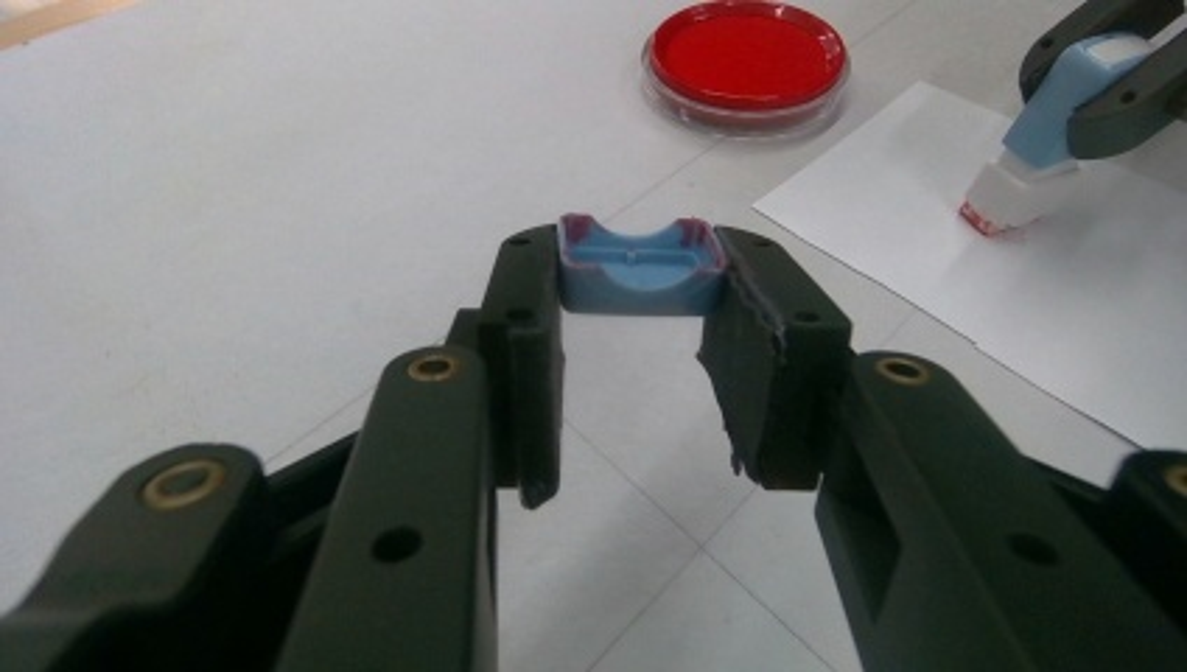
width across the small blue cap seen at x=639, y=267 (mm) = 11
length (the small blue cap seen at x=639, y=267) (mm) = 23
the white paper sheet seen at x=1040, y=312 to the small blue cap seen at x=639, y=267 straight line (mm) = 152
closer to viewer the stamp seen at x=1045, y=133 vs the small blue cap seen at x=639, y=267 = small blue cap
